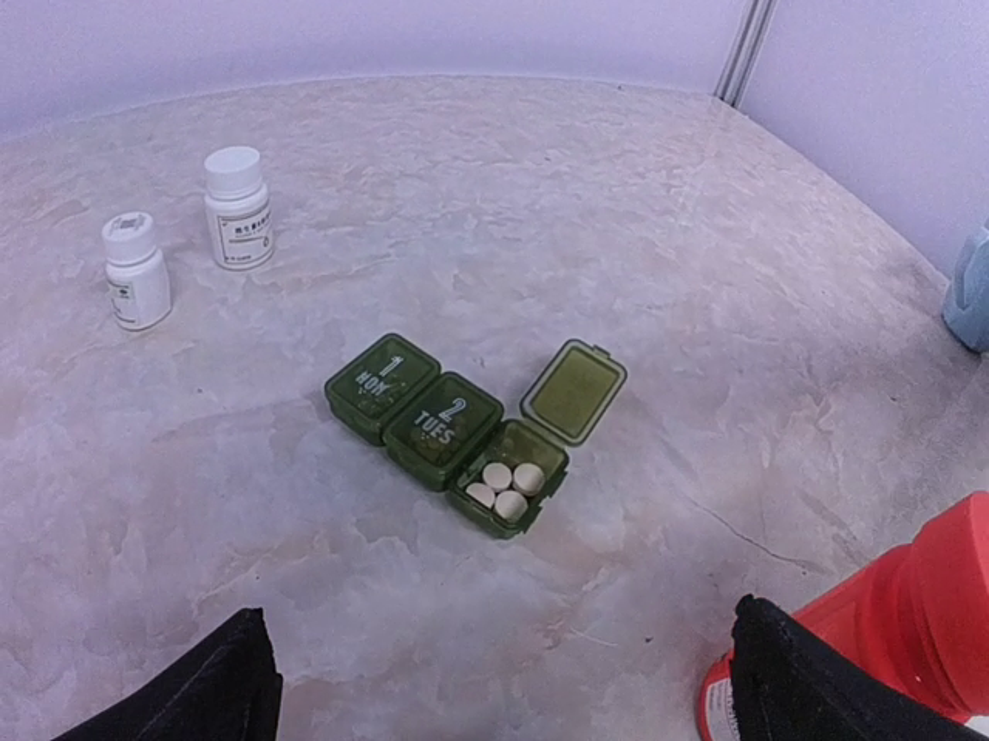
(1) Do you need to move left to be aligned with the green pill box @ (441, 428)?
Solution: yes
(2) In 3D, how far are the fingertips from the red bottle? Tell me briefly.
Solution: 0.090 metres, roughly.
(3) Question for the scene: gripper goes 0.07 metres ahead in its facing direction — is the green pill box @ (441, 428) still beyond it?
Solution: yes
